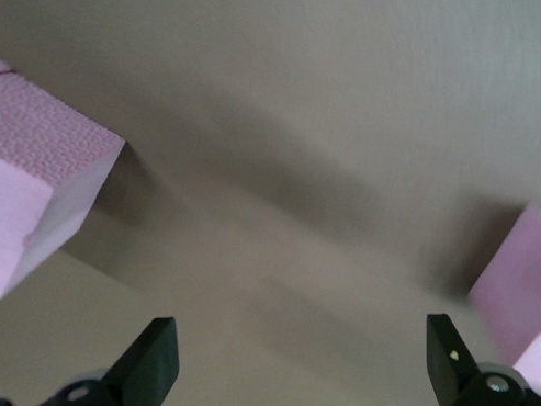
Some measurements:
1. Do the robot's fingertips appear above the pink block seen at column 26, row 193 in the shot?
no
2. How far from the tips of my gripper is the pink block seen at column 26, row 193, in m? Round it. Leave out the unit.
0.11
